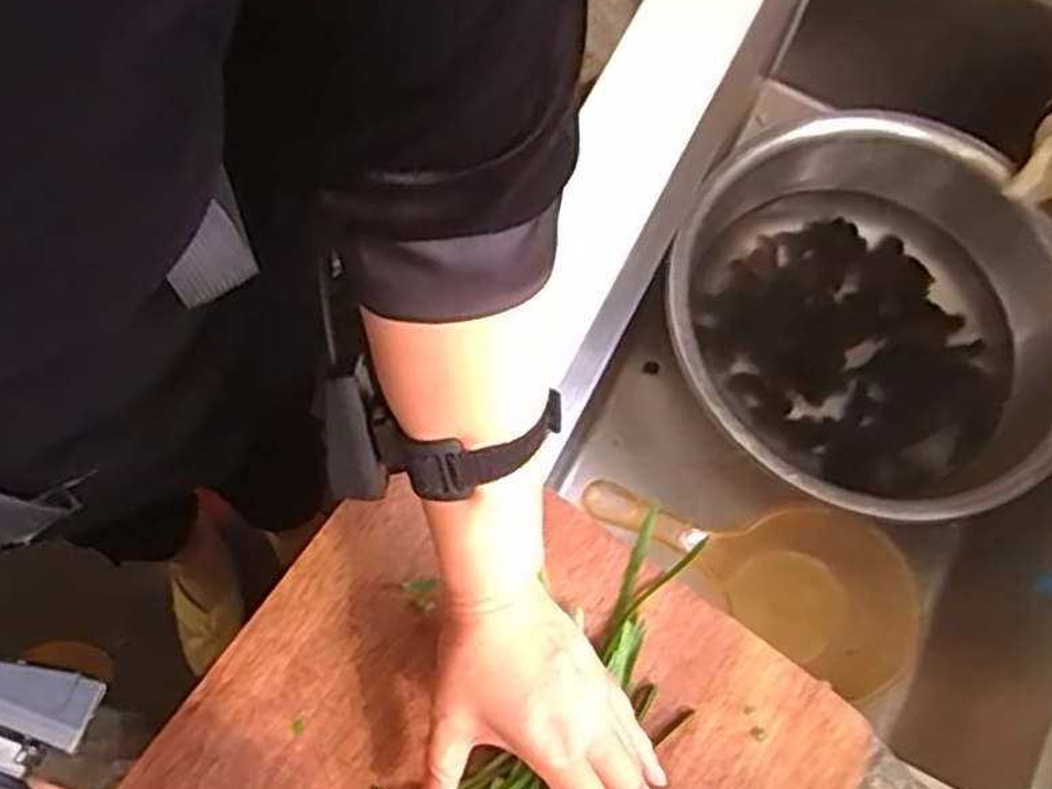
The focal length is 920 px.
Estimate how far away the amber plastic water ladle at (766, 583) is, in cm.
75.5
